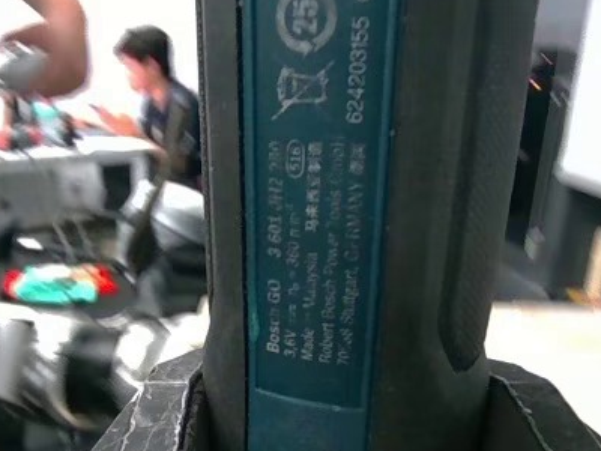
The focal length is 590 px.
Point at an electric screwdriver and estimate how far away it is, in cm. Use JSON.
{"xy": [364, 75], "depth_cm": 5.7}
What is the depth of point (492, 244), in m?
0.065
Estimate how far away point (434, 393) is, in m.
0.069
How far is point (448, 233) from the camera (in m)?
0.062
